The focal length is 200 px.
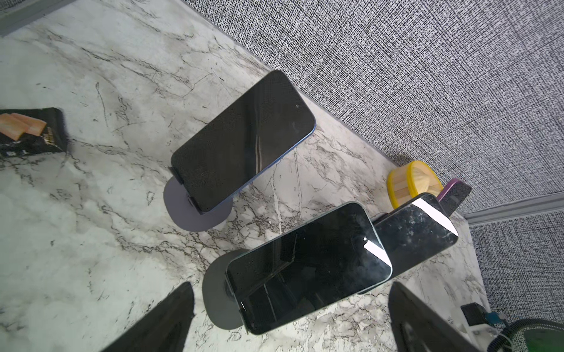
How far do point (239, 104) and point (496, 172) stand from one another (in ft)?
2.498

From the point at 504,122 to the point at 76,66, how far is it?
80.0cm

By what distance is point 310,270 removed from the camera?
0.584ft

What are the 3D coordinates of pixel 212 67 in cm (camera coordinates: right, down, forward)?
(-13.3, -18.6, 34.9)

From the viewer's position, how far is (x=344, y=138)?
1.582 feet

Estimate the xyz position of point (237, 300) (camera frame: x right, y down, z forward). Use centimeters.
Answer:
(-4.8, 10.8, 18.8)

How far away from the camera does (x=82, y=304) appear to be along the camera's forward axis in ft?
0.587

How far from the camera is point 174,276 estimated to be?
0.722 ft

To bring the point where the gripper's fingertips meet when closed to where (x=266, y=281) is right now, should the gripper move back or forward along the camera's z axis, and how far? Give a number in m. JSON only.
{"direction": "forward", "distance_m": 0.089}

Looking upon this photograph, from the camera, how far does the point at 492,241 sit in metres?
0.669

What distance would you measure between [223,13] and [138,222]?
0.405 m

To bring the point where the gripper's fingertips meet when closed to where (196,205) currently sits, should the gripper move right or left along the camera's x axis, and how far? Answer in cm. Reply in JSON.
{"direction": "left", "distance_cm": 9.1}

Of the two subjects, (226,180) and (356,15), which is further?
(356,15)

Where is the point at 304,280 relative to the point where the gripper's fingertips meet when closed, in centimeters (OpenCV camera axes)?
(1.5, 3.5, 8.3)

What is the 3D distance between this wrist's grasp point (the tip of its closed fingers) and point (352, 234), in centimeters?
9.7

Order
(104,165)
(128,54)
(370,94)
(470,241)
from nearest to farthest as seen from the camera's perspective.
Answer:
(104,165)
(128,54)
(370,94)
(470,241)

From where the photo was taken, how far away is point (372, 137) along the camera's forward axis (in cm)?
56.2

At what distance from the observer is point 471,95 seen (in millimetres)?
432

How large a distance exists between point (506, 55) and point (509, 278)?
619 mm

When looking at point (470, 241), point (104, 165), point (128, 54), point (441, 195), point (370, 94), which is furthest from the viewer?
point (470, 241)

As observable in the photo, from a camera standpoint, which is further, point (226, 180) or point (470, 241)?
point (470, 241)

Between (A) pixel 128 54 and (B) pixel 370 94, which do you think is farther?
(B) pixel 370 94

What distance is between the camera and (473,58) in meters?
0.381

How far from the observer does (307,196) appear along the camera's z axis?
14.18 inches

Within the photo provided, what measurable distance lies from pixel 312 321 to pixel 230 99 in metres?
0.355

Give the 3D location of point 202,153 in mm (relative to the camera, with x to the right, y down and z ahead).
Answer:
(-86, -24, 198)

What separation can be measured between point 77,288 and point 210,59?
34.5cm
